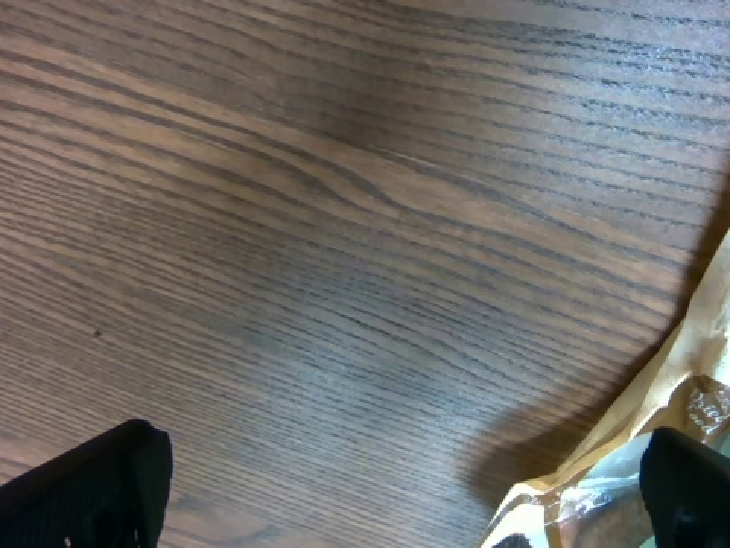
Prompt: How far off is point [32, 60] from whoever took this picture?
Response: 16.2 centimeters

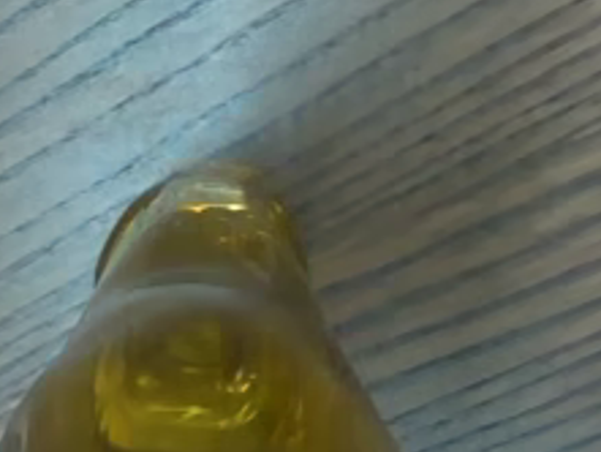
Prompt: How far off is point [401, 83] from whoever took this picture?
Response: 20.1 centimeters

